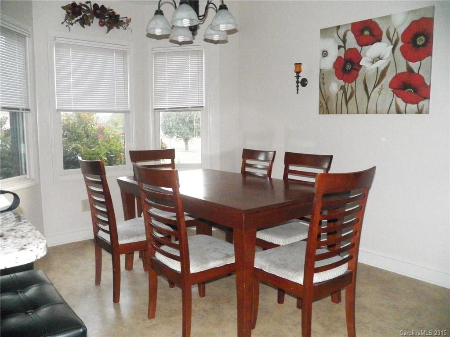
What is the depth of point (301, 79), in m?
3.351
